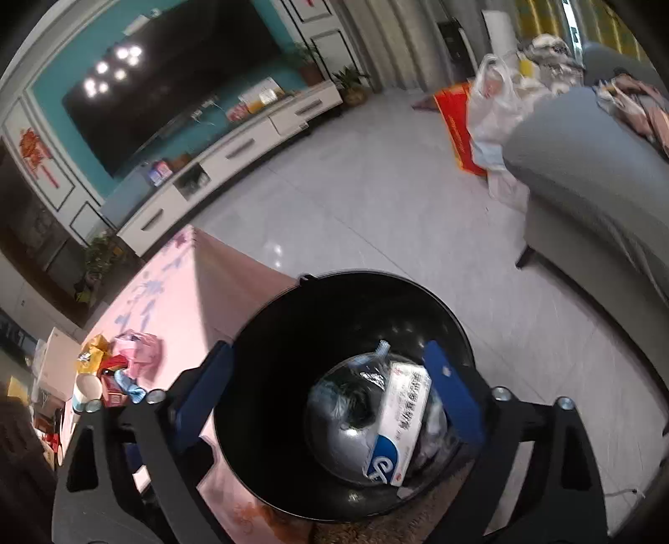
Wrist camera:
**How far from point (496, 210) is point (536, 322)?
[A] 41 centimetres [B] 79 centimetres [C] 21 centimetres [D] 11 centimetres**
A

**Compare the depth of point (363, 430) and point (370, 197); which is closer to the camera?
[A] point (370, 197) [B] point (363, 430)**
B

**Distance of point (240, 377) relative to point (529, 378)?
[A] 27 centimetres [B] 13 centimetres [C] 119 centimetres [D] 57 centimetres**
D

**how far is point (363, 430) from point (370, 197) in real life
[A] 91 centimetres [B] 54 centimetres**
A

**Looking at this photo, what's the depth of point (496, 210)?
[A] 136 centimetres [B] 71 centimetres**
B

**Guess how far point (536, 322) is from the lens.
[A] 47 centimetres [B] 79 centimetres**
A

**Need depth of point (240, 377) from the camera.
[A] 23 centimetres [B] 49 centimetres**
A

